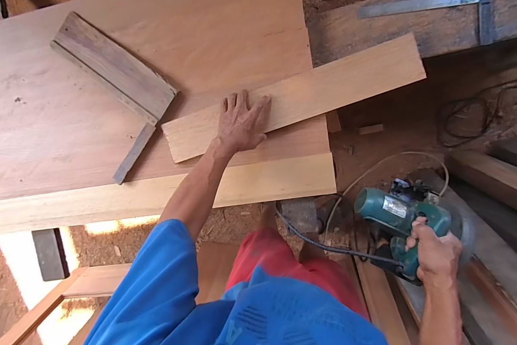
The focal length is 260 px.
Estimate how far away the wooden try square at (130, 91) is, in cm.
70.3
